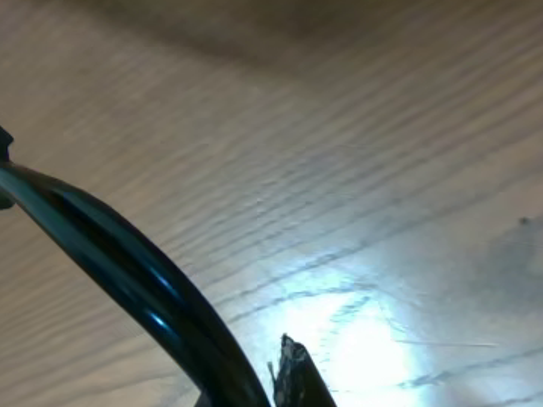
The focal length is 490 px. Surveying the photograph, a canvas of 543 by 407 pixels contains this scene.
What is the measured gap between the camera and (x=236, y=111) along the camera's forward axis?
202mm

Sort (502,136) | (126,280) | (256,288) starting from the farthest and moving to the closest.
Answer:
(256,288) > (502,136) > (126,280)

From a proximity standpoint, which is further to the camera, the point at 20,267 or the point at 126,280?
the point at 20,267

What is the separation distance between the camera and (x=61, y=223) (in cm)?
7.3

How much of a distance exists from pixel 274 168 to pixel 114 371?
0.432ft

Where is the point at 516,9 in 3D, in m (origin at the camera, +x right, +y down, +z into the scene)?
(0.087, -0.069, 0.180)

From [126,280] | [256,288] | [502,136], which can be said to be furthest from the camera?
[256,288]

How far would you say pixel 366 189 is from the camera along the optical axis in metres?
0.202

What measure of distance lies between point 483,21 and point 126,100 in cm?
14.2

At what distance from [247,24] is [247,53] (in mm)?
11

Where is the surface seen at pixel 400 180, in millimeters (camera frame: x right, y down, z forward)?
(51, -9, 199)

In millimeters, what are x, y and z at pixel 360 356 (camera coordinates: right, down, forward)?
(40, 68, 219)

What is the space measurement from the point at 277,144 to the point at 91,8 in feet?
0.312

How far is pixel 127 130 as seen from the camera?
0.693 feet

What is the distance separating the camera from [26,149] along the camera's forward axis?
22.0cm

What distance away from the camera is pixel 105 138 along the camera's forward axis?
213 millimetres

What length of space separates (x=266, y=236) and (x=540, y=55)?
124mm

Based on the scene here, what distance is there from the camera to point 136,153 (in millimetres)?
213

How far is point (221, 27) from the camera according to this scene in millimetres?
196

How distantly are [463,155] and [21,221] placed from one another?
198 millimetres

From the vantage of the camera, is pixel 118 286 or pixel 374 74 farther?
pixel 374 74

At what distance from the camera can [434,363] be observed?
0.703 ft

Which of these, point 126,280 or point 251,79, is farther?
point 251,79
